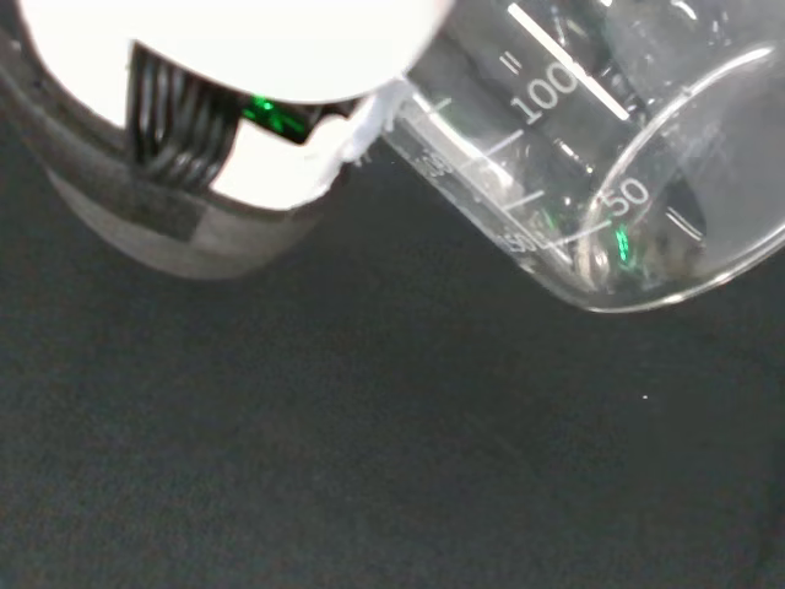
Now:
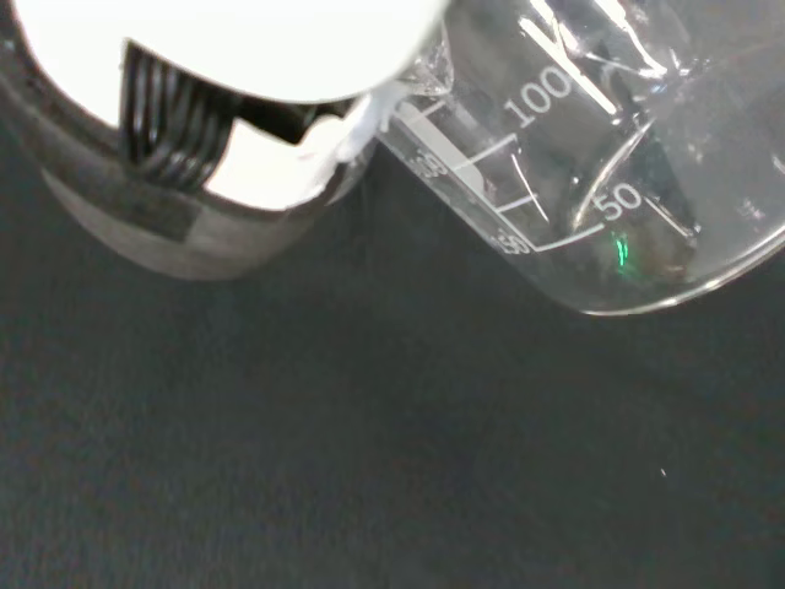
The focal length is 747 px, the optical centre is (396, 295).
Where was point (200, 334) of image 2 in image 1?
[146, 273]
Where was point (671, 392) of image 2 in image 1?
[654, 317]
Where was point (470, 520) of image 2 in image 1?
[441, 458]
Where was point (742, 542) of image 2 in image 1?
[737, 474]
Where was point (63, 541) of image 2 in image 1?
[12, 492]
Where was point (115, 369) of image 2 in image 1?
[59, 313]
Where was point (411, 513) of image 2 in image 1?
[378, 453]
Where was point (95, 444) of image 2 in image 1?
[40, 391]
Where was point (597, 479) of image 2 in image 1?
[577, 411]
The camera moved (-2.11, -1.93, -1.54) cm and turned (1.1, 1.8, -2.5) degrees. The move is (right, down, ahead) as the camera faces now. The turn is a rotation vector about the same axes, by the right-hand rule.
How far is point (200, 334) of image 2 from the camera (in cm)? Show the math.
In image 1: (146, 273)
Lens distortion: small
Corrected for the turn = (146, 273) rotated by (-1.1, -1.8, 2.5) degrees = (121, 276)
Shift in x = 121 - 200 = -79 px
Pixels from centre = 121 - 396 = -275 px
Depth = (focal length × move right - pixels from centre × move ahead) / shift = (747 × (-2.11) - (-275) × (-1.54)) / (-79) = (-1576.17 - 423.5) / (-79) = -1999.67 / (-79) = 25.3 cm
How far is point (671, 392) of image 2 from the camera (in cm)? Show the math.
In image 1: (654, 317)
Lens distortion: small
Corrected for the turn = (654, 317) rotated by (-1.1, -1.8, 2.5) degrees = (627, 342)
Shift in y = 342 - 392 = -50 px
Pixels from centre = 342 - 295 = 47 px
Depth = (focal length × move down - pixels from centre × move ahead) / shift = (747 × (-1.93) - 47 × (-1.54)) / (-50) = (-1441.71 - (-72.38)) / (-50) = -1369.33 / (-50) = 27.4 cm
